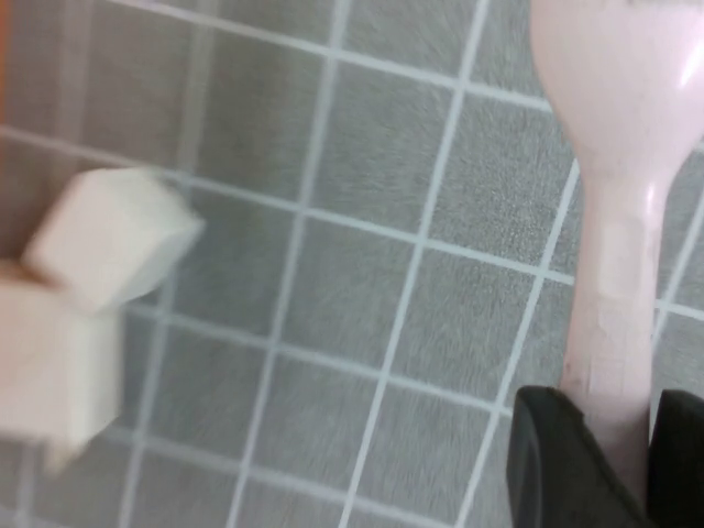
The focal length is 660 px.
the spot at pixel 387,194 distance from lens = 24.3 centimetres
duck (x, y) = can't see any duck
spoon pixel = 622,165
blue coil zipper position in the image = blue coil zipper not visible
